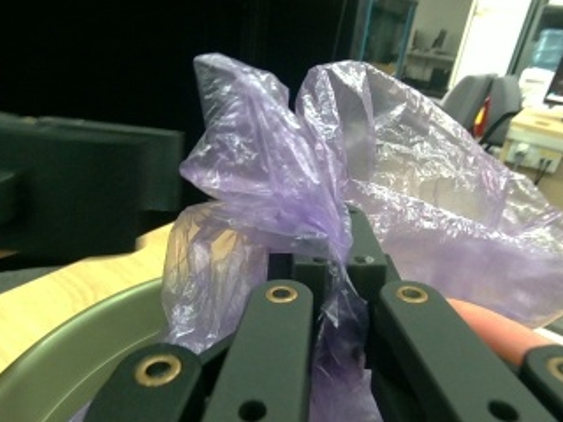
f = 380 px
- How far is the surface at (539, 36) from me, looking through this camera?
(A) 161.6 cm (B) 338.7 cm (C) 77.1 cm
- B
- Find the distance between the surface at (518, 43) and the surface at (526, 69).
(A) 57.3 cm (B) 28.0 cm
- B
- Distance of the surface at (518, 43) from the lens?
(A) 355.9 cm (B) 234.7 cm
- A
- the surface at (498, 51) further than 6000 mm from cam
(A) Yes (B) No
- B
